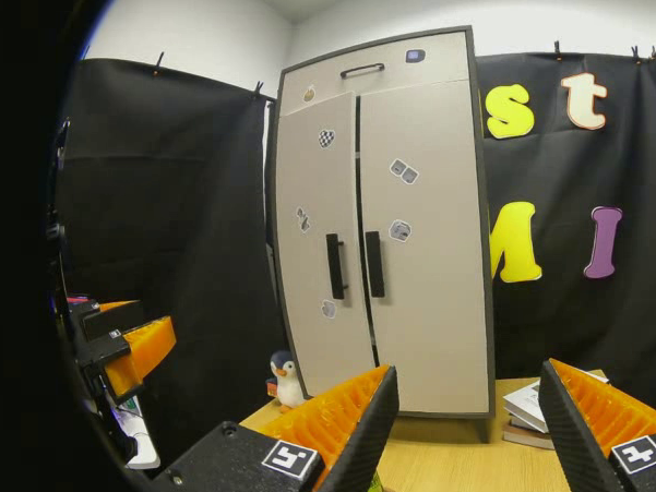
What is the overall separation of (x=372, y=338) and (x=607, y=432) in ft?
2.173

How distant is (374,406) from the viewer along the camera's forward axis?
113 millimetres

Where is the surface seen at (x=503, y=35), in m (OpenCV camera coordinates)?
(0.606, -1.043, 0.967)

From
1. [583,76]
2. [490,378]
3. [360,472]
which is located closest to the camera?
[360,472]

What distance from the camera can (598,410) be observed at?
7.0cm

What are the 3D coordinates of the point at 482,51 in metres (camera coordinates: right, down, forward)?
(0.524, -0.922, 1.013)

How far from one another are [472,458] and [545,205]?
952 mm

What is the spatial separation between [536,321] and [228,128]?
1.438 metres

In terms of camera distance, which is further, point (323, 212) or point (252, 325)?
point (252, 325)

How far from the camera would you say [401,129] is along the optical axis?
620 millimetres

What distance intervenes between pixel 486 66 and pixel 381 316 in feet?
3.608

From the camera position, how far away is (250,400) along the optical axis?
116.0 centimetres

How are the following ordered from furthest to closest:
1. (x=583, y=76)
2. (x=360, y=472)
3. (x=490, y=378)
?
(x=583, y=76) → (x=490, y=378) → (x=360, y=472)

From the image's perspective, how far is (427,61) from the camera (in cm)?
58.2

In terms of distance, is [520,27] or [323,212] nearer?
[323,212]

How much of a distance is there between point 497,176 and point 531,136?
0.707ft

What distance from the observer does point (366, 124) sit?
25.74 inches

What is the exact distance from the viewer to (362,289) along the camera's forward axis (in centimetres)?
69.2

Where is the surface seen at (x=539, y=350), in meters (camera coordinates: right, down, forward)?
(0.771, 0.466, 1.007)

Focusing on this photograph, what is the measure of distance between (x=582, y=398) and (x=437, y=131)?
612 millimetres

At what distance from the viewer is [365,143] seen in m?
0.658

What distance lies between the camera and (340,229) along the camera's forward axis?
703 millimetres

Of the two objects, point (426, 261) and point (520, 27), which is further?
point (520, 27)
